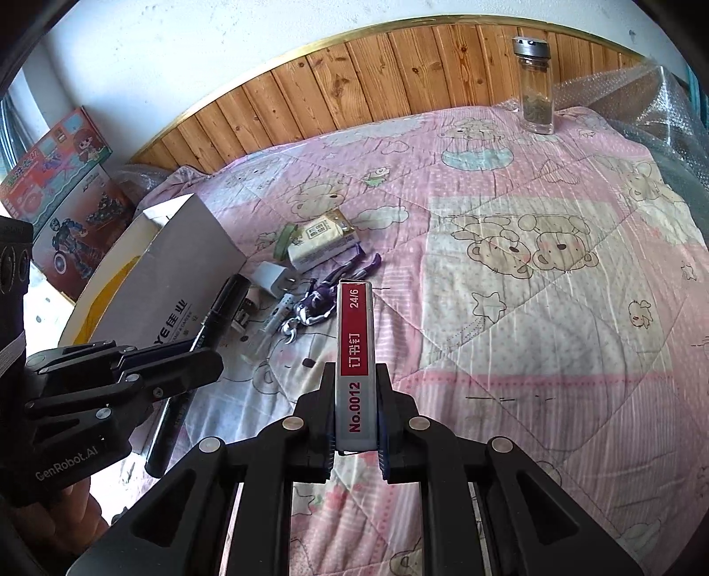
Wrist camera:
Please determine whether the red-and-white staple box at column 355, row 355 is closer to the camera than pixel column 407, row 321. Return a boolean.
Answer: True
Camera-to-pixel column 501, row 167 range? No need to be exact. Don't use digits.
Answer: Thirty centimetres
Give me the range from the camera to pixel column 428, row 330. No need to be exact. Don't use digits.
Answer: Twenty-one centimetres
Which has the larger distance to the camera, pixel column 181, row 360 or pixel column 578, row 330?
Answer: Pixel column 578, row 330
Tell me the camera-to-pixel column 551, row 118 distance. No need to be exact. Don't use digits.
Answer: Thirty-one centimetres
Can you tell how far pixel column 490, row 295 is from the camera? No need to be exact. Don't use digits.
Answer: Twenty-one centimetres
